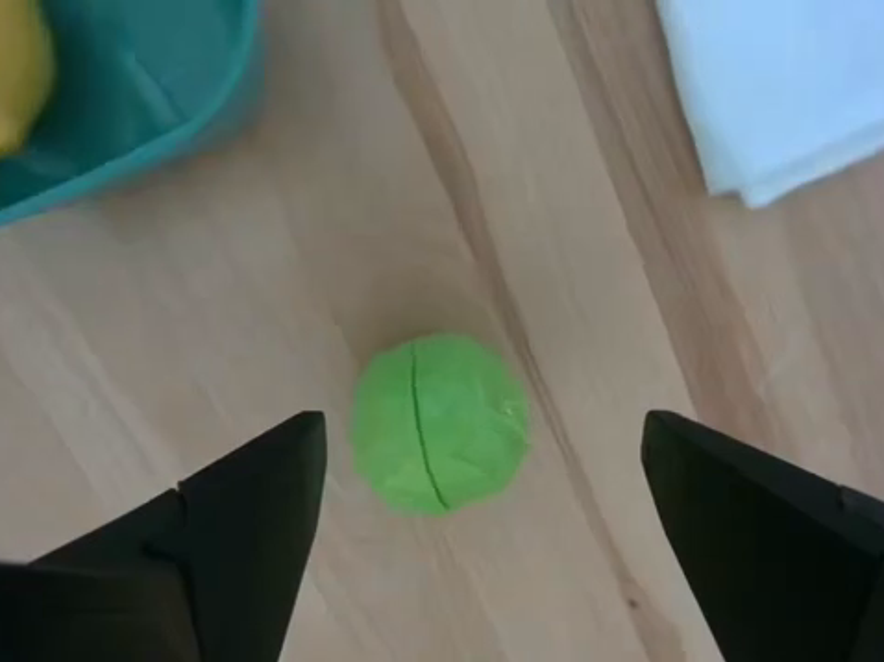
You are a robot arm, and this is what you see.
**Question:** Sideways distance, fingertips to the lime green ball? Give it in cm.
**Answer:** 0.9 cm left

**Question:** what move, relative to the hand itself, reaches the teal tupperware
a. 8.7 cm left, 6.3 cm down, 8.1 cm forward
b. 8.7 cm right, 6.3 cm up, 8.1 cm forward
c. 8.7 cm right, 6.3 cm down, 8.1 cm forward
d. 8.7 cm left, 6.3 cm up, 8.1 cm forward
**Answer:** d

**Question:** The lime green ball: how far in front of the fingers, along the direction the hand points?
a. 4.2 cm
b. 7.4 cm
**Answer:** a

